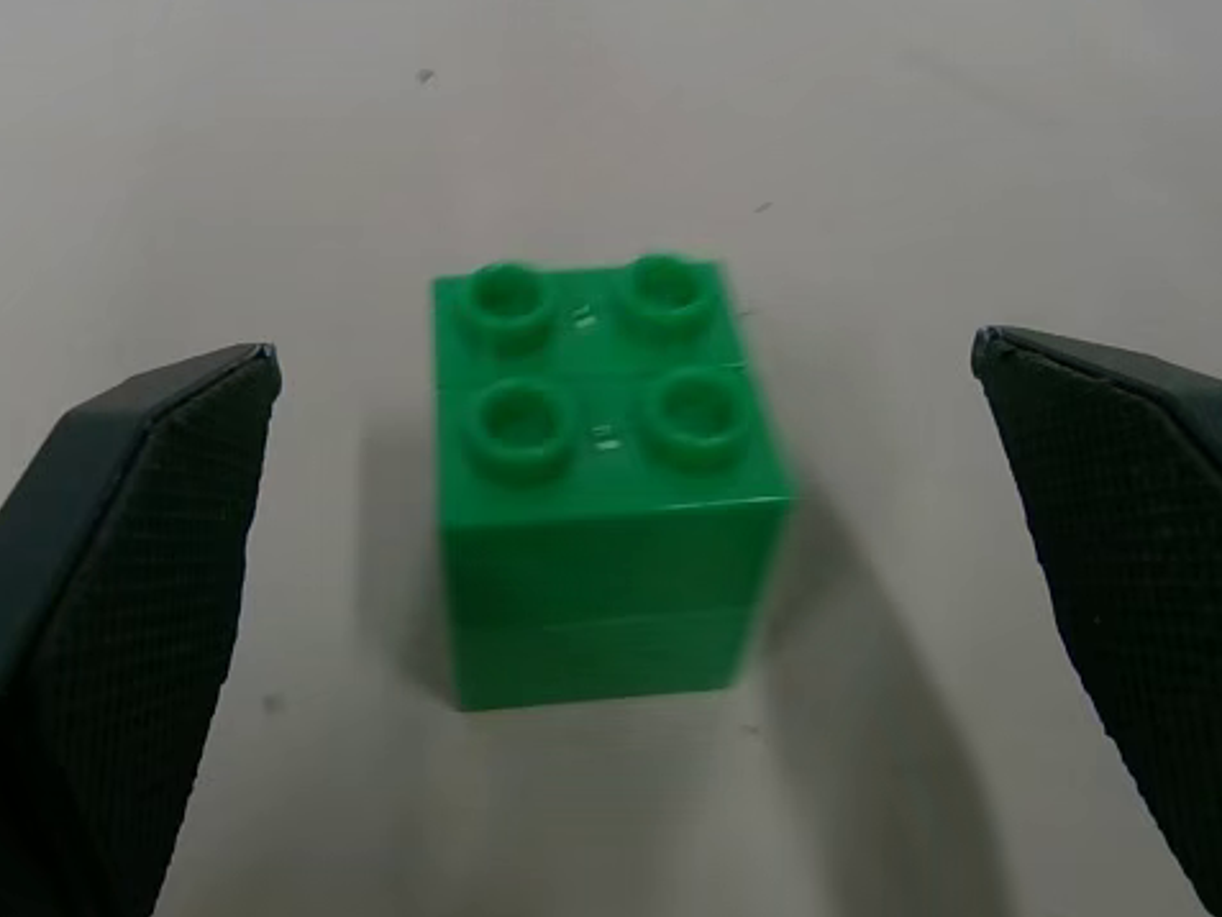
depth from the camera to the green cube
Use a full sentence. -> The distance from the camera to the green cube comes out to 0.095 meters.
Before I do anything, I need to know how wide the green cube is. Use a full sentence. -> To grasp the green cube, the gripper must open about 0.033 meters.
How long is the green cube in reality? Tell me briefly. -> The length of the green cube is about 0.047 meters.
